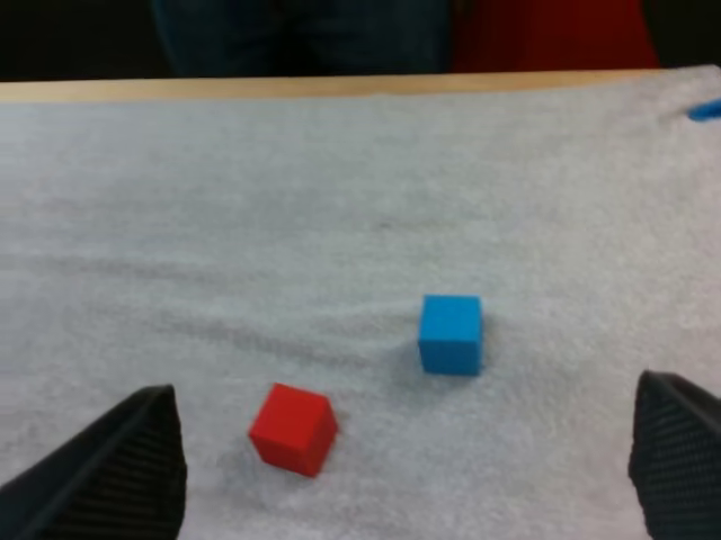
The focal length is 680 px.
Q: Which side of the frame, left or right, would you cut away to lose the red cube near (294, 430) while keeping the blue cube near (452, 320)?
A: left
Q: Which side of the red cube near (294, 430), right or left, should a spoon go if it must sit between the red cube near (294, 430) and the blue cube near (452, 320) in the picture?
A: right
